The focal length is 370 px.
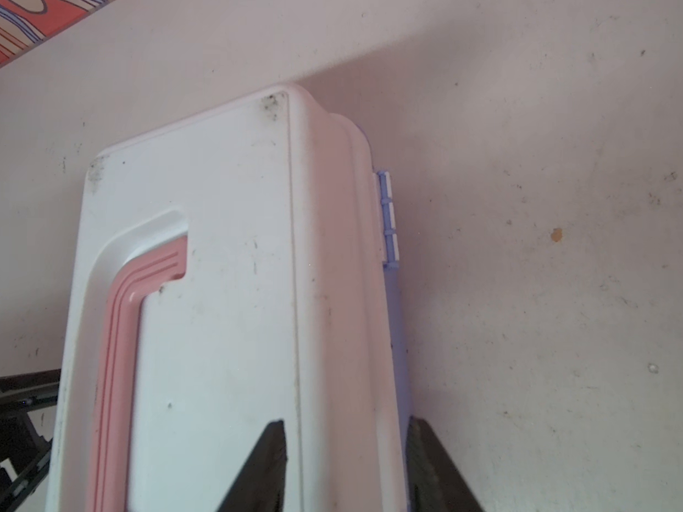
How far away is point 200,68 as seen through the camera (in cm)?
37.1

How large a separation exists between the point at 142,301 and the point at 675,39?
0.323 meters

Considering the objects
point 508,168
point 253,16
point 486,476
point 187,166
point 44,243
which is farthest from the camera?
point 44,243

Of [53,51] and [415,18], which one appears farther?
[53,51]

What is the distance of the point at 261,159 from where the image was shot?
0.152 metres

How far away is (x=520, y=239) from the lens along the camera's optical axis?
226 millimetres

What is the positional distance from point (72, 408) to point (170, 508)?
7.5 centimetres

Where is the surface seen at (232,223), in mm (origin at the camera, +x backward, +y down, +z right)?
(-151, -13, -45)

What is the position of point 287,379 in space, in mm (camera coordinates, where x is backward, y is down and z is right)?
(-131, 40, -19)

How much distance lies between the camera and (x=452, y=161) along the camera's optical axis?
0.821 feet

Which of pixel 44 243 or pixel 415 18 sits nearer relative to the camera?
pixel 415 18

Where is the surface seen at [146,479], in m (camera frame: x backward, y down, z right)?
(-0.154, 0.084, -0.078)

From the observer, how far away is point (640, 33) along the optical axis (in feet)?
0.715

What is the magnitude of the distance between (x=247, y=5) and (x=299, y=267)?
0.341 m

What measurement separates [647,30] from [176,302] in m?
0.302

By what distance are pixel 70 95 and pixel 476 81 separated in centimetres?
49.5

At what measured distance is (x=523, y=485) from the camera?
0.677 ft

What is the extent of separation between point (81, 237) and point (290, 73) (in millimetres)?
217

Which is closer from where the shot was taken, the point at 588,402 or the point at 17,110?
the point at 588,402

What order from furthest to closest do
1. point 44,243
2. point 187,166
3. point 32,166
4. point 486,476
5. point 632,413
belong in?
point 32,166 → point 44,243 → point 486,476 → point 632,413 → point 187,166

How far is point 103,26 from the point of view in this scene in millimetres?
461

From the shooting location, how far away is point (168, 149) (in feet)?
0.561

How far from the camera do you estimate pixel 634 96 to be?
214mm
